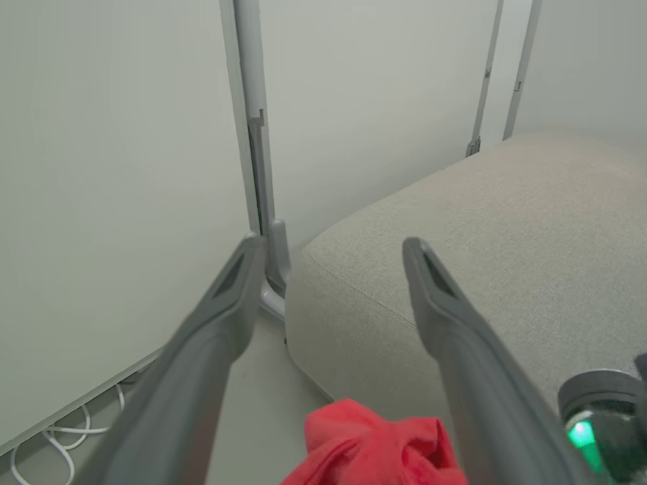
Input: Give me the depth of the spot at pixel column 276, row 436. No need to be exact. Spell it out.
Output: Sixty-eight centimetres
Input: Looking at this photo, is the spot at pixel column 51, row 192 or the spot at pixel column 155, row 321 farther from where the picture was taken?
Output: The spot at pixel column 155, row 321
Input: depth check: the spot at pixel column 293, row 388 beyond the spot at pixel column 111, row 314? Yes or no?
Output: Yes
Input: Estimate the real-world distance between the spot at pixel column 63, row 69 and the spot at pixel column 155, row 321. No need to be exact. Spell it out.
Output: Forty-six centimetres
